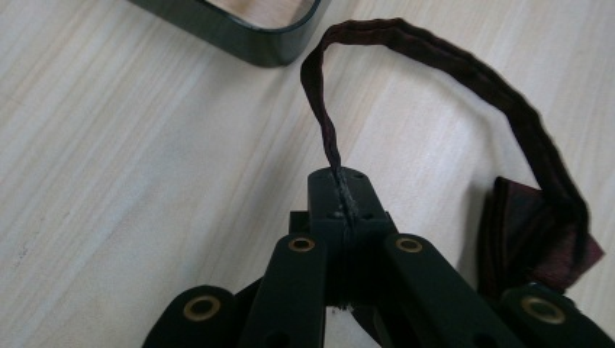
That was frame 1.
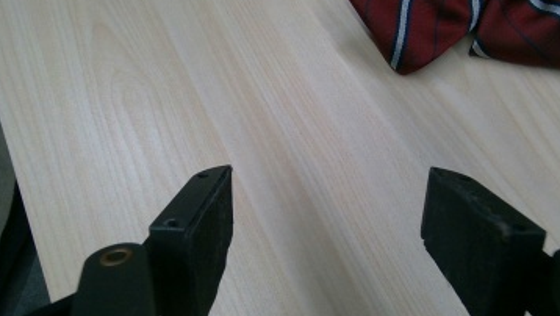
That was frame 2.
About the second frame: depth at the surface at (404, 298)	15 cm.
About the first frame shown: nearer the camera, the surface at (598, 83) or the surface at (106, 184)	The surface at (106, 184).
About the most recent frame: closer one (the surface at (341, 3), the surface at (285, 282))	The surface at (285, 282).
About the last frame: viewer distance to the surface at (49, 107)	20 cm.
